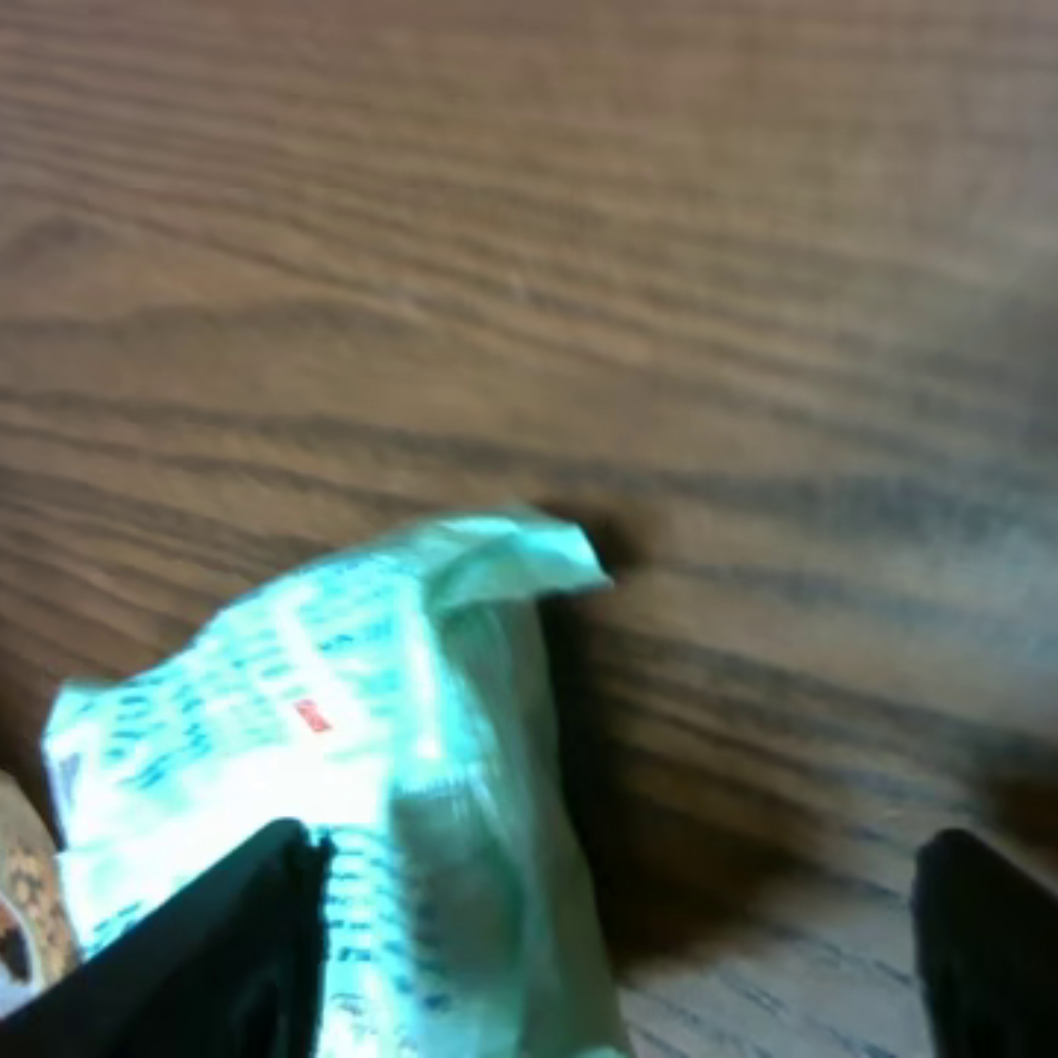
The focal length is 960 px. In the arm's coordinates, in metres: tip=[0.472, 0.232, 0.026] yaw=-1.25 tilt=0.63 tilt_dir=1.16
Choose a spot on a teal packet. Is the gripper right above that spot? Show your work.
Teal packet: pixel (389, 771)
Spot straight below the gripper: (751, 797)
Offset right in the image ≈ -0.025 m
Offset up in the image ≈ 0.008 m
Image right, in the arm's axes = (cos(yaw), sin(yaw)) = (cos(-1.25), sin(-1.25)) = (0.315, -0.949)
Image up, in the arm's axes = (-sin(yaw), cos(yaw)) = (0.949, 0.315)
Move = offset right * image right + offset up * image up = -0.025 * (0.315, -0.949) + 0.008 * (0.949, 0.315) = (0.000, 0.026) m
Target = tip + move = (0.472, 0.232) + (0.000, 0.026) = (0.472, 0.258) m
Length of the move = sqrt(0.000^2 + 0.026^2) = 0.026 m
Lined up (within 0.02 m)? 0.026 >= 0.02, so no
